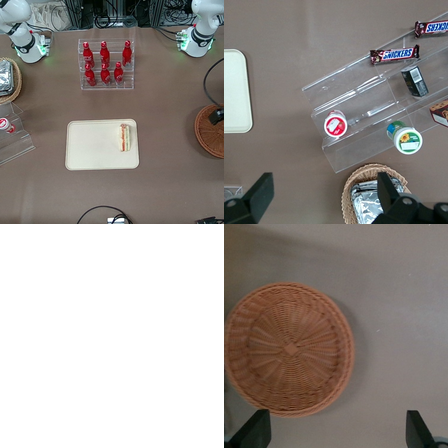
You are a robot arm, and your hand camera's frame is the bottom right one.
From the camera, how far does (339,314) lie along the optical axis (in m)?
0.473

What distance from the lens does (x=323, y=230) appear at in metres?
0.523

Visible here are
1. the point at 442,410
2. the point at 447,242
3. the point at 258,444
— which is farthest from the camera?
the point at 442,410

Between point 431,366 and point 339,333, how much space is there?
8.73 inches

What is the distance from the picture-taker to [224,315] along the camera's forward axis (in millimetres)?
579

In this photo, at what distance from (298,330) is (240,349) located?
14.3 centimetres

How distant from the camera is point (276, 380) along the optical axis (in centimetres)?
55.8

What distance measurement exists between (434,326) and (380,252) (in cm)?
20.2

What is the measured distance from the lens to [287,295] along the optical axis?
513 mm

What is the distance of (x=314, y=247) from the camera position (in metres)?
0.529

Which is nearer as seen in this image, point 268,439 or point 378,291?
point 268,439

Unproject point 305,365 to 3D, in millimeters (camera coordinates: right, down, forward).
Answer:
(-69, 68, 541)

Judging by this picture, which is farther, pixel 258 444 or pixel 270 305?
pixel 270 305

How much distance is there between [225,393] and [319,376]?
24.9 centimetres

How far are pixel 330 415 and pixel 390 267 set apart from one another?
0.373 meters

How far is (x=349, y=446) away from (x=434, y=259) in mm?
481

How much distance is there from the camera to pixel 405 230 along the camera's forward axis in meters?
0.493

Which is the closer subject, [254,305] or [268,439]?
[268,439]

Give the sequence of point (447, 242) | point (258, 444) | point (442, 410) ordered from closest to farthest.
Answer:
point (258, 444) < point (447, 242) < point (442, 410)

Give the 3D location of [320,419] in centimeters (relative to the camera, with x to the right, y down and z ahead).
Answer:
(-3.6, 20.5, 56.6)

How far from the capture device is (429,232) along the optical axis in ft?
1.590

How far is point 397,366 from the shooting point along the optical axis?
52.3 centimetres

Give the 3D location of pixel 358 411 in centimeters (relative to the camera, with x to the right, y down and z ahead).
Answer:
(5.4, 18.1, 54.9)
